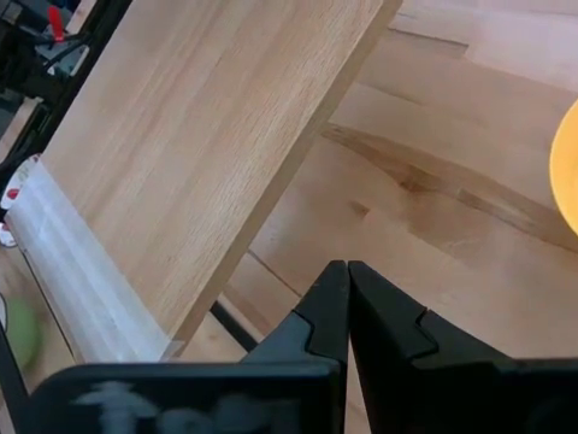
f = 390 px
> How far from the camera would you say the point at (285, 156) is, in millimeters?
That's 163mm.
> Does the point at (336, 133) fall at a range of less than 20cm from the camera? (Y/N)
N
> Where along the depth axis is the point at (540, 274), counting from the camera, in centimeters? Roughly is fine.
Somewhere near 22cm.
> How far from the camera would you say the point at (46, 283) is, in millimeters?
I'd estimate 237mm.
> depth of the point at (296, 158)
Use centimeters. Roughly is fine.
It's 17cm away.
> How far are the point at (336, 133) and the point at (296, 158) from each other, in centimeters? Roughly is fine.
Just about 18cm.
